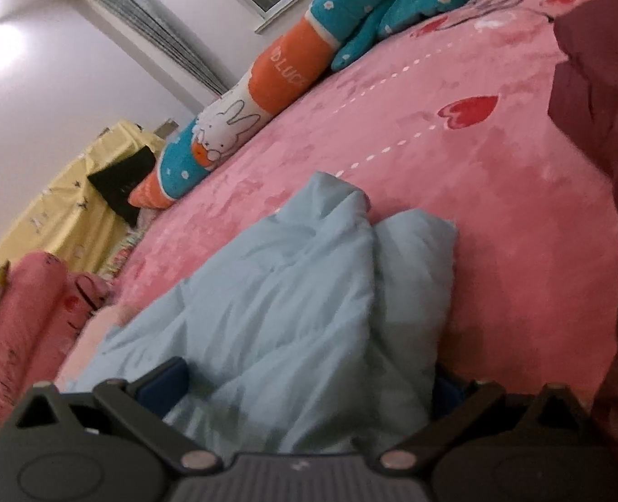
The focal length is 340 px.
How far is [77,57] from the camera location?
1.537 meters

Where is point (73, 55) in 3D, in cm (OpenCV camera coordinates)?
(-148.3, -131.5, 151.0)

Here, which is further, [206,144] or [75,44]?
[75,44]

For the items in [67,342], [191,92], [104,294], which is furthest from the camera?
[191,92]

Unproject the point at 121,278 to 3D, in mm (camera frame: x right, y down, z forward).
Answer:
(-569, 75, 918)

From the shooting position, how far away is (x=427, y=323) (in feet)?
0.363

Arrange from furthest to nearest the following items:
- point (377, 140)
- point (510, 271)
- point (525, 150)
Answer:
point (377, 140), point (525, 150), point (510, 271)

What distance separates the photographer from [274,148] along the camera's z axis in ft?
1.781

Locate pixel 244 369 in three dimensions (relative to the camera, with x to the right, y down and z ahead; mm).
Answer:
(-23, 42, 114)

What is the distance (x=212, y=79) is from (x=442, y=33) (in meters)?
2.110

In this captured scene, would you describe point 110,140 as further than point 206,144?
Yes

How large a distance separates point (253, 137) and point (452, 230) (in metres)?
0.759

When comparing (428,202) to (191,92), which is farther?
(191,92)

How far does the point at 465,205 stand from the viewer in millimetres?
169

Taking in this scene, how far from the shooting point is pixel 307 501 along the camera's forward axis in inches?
1.69

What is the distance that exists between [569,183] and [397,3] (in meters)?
0.630

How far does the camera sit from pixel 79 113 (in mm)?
1483

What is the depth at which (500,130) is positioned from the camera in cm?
18.5

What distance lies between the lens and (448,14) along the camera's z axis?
0.426 m

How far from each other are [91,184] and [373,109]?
1.428 metres

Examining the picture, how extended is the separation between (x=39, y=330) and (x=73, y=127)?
132.3cm

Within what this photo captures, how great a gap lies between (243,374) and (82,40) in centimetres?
260.1

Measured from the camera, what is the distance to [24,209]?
3.626 feet
